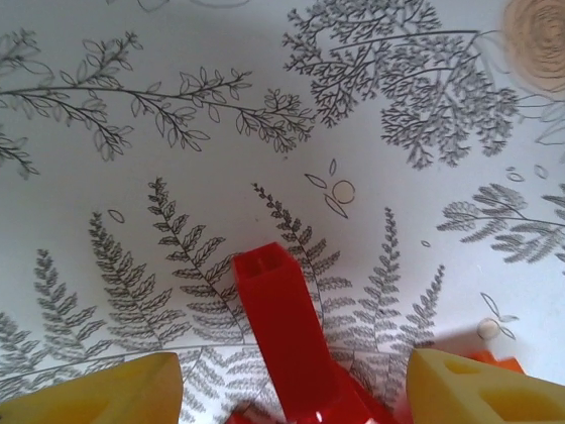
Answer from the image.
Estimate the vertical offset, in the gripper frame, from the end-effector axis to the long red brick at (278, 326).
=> 1.0 centimetres up.
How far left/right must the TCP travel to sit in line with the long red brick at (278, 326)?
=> 0.4 centimetres left.
